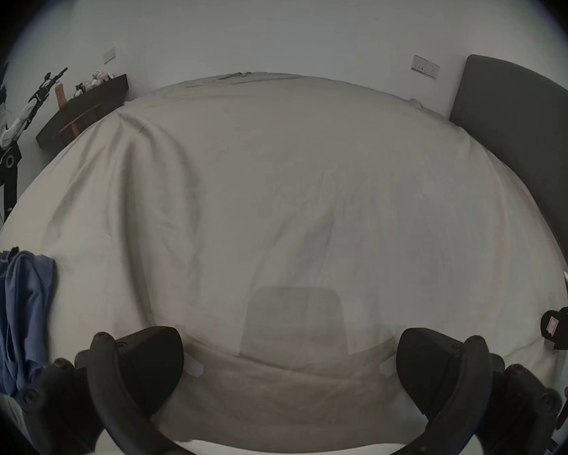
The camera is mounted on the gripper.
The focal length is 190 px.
Can you tell if the spot at 275,142 is closer to the camera than the spot at 232,112? (Y/N)
Answer: Y
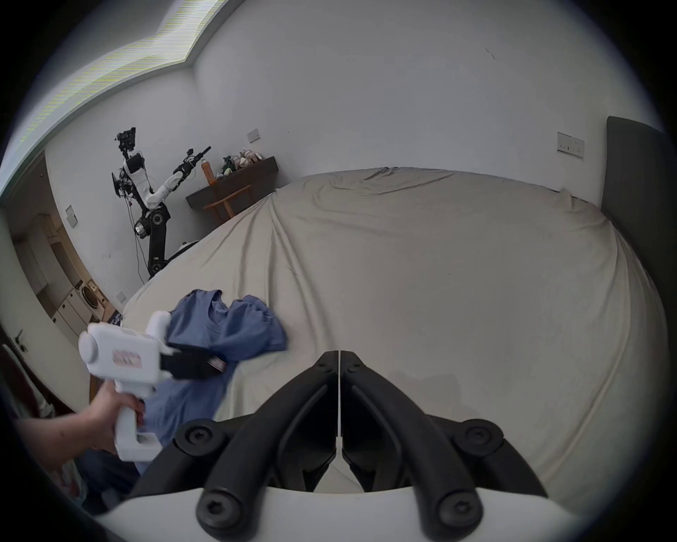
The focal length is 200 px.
Can you tell if the spot at 490,397 is closer to the camera than the spot at 214,197? (Y/N)
Answer: Y
